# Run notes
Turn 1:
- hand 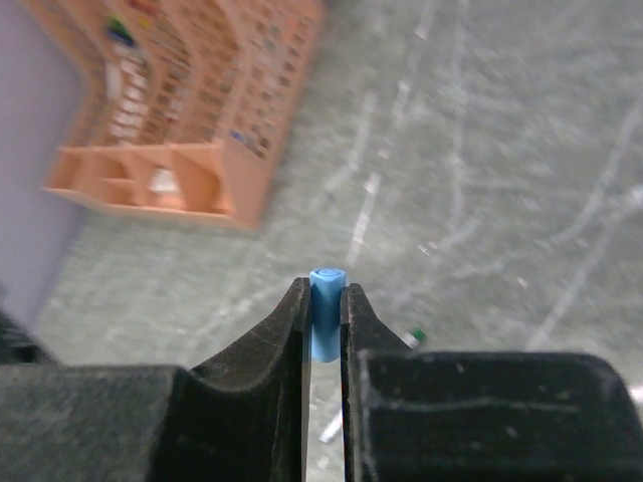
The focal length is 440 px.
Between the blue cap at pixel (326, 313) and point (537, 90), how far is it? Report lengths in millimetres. 357 mm
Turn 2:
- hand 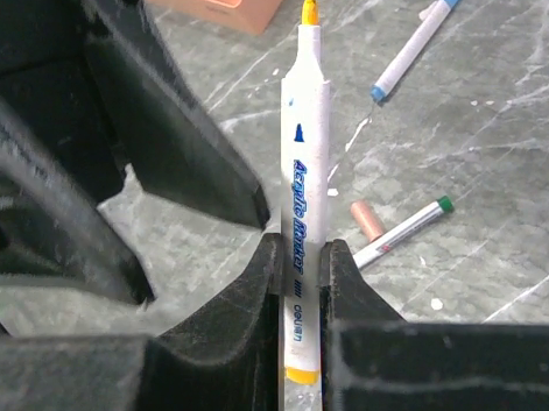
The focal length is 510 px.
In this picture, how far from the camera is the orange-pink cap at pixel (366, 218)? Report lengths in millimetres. 352 mm
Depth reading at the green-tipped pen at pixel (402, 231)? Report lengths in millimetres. 336 mm
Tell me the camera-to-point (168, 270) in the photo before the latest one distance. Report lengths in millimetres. 570 mm
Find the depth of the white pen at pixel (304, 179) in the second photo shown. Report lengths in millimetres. 134 mm
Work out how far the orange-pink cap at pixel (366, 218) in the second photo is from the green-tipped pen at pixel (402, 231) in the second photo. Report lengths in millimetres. 28 mm
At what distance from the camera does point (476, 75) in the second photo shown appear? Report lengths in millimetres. 353 mm
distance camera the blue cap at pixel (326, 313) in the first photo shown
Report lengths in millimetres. 144 mm
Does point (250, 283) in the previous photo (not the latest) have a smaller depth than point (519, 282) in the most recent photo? no
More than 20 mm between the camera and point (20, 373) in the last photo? yes
